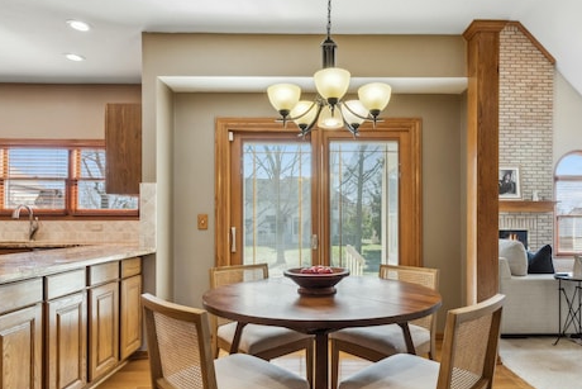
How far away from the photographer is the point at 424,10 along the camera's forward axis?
286 centimetres

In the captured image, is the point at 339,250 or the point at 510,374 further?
the point at 339,250

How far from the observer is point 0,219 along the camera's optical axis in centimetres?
455

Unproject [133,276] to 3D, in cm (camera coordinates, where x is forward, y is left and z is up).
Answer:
(318, 119, -63)

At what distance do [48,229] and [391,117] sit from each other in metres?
3.71

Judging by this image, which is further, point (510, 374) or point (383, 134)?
point (383, 134)

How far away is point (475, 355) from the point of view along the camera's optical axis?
4.78 feet

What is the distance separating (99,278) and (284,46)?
85.1 inches

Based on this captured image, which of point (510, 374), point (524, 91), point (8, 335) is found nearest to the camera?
point (8, 335)

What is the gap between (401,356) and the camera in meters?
1.81

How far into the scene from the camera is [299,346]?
89.3 inches

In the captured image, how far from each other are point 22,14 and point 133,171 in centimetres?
130

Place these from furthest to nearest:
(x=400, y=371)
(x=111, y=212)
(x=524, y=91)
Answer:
(x=524, y=91) → (x=111, y=212) → (x=400, y=371)

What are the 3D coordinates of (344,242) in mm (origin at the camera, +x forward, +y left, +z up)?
(3767, -515, -457)

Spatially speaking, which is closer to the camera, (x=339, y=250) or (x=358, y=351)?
(x=358, y=351)

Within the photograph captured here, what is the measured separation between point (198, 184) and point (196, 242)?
53cm

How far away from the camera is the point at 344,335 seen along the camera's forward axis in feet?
7.28

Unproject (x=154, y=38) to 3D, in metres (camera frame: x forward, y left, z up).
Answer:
(3.36, 1.06, 1.22)

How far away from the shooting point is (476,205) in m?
2.95

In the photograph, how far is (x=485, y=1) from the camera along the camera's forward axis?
8.91 ft

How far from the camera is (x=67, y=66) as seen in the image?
414 cm

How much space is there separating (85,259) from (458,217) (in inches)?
118

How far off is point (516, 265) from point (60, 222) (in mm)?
4663
